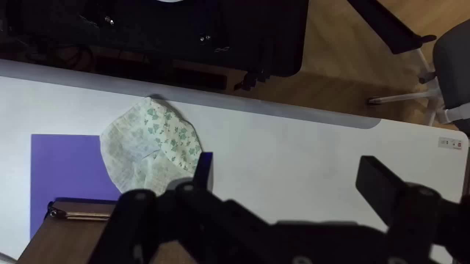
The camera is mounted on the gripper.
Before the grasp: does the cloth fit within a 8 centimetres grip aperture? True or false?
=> false
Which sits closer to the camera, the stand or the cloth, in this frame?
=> The nearer one is the stand.
